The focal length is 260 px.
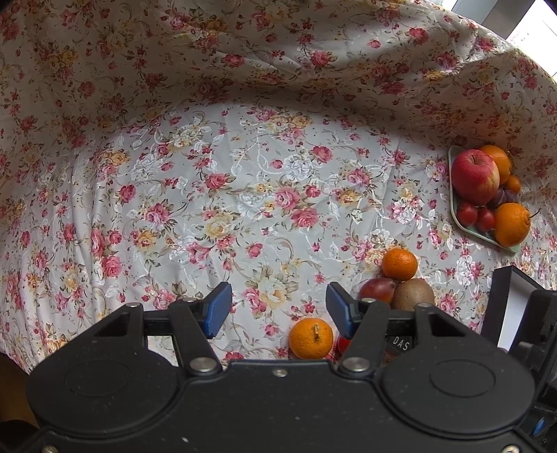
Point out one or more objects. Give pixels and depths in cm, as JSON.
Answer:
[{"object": "stemmed orange", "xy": [311, 339], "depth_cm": 21.5}]

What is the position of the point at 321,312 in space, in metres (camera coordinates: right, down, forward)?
(0.042, 0.088, 0.254)

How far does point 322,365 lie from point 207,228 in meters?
0.228

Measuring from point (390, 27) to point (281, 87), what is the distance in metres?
0.172

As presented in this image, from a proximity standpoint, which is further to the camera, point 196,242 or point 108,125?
point 108,125

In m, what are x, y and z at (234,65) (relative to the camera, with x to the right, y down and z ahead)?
(-0.058, -0.199, 0.273)

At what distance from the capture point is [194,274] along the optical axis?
0.251m

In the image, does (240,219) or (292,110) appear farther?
(292,110)

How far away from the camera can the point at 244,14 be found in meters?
0.223

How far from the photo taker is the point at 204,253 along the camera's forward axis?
0.259m

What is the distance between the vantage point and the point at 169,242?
0.848 ft

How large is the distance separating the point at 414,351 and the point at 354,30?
33.0 cm

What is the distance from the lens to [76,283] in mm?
227

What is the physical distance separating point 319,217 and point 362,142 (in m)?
0.128

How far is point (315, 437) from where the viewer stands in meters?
0.038

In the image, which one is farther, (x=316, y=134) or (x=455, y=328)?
(x=316, y=134)

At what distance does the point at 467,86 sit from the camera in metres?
0.242

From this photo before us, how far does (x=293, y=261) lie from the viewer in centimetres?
26.7
